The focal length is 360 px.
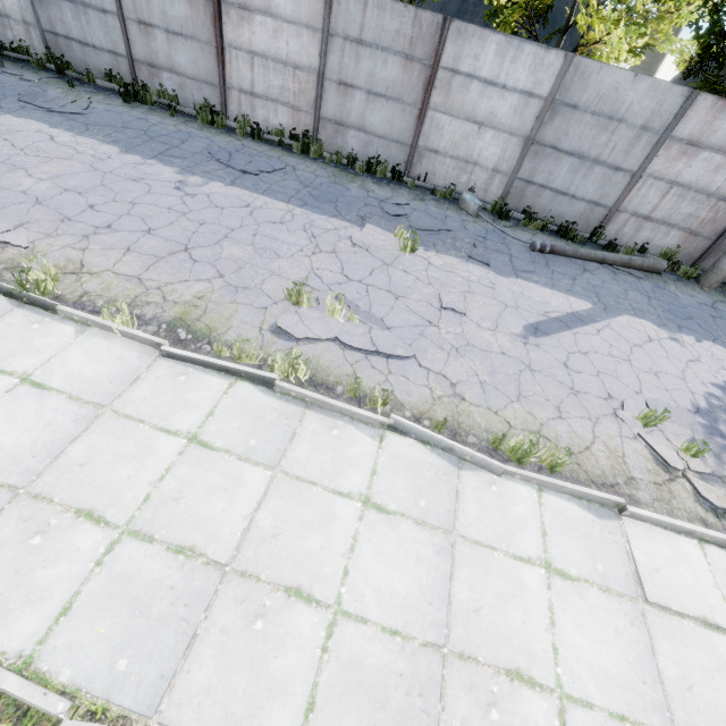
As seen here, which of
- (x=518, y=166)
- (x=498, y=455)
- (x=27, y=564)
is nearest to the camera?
(x=27, y=564)

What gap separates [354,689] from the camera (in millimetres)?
2811

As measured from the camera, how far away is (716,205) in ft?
32.2

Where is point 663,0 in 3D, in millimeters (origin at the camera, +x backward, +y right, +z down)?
(-11000, 9092, -10983)

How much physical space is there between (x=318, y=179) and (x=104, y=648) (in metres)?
10.1

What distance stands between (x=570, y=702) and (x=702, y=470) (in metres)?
4.01

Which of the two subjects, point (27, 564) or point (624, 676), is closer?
point (27, 564)

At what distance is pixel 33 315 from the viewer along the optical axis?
184 inches

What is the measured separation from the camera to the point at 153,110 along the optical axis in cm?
1092

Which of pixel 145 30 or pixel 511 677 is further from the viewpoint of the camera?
pixel 145 30

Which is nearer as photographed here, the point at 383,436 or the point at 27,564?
the point at 27,564

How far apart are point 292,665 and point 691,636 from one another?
3.90 metres

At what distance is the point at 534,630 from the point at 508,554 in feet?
2.12

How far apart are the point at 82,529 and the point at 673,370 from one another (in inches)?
363

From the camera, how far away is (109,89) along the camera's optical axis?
11.5 meters

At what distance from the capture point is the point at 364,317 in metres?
6.04

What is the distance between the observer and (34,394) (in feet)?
12.9

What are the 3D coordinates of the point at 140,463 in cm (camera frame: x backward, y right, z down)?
(-366, -225, 101)

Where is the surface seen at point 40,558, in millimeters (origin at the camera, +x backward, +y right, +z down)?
(-2967, -2638, 1599)

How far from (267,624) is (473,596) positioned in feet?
6.22

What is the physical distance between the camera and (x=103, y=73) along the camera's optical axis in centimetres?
1159

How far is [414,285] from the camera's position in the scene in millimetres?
7094

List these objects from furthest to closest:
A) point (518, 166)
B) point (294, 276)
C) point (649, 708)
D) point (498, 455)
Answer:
point (518, 166) > point (294, 276) > point (498, 455) > point (649, 708)
